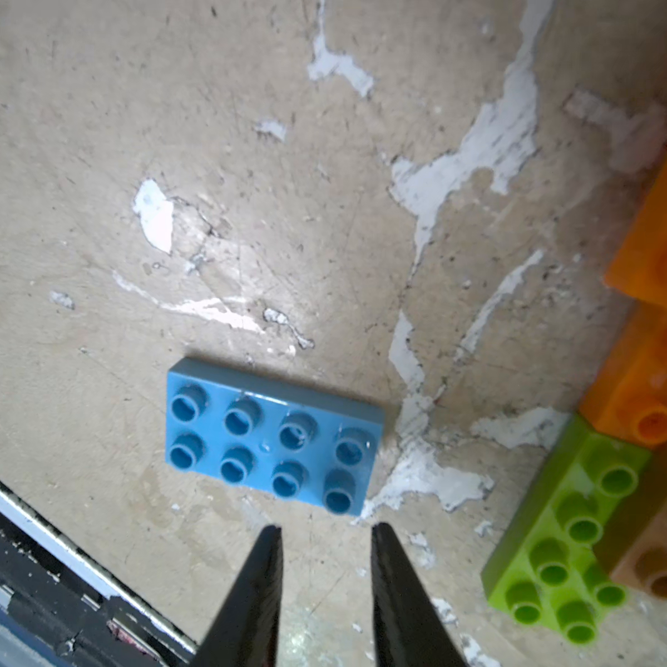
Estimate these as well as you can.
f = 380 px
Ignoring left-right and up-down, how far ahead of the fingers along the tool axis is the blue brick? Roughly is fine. 2 cm.
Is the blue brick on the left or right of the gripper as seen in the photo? Left.
